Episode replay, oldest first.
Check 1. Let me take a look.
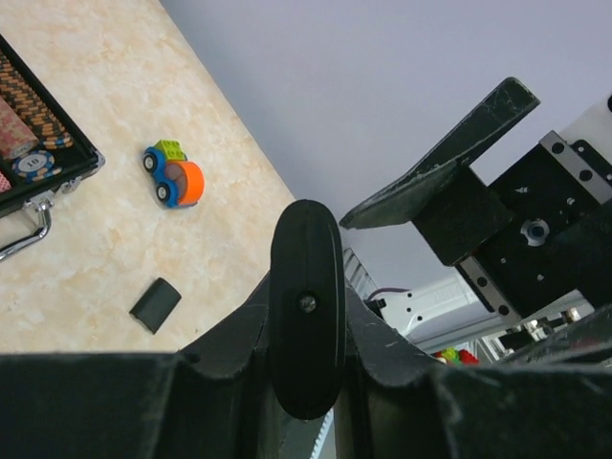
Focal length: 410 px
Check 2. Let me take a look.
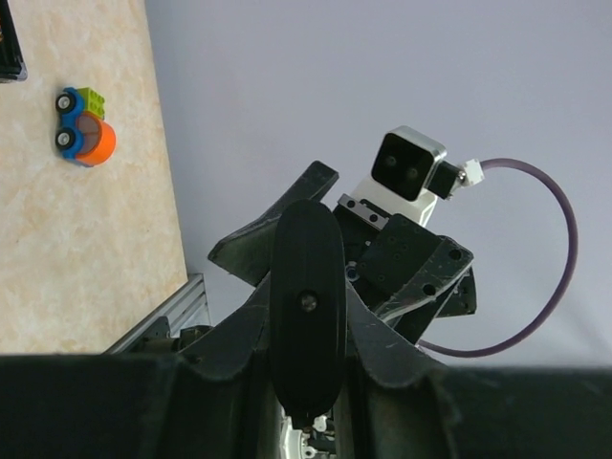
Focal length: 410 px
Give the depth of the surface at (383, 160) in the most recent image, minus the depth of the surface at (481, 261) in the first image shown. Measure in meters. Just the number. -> 0.054
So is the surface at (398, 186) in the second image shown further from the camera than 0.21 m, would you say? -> yep
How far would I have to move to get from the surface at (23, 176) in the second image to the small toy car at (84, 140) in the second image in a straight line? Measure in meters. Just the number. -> 0.090
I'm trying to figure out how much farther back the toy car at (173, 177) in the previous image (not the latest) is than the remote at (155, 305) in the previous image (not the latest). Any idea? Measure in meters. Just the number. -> 0.082
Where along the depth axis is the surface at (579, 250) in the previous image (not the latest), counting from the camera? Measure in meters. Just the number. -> 0.207
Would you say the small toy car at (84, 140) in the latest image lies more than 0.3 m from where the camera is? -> yep
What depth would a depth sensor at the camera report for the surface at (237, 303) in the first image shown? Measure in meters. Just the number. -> 0.614
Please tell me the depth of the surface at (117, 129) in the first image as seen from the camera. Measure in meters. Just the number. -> 0.583
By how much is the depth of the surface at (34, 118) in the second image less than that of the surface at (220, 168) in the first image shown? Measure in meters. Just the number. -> 0.243
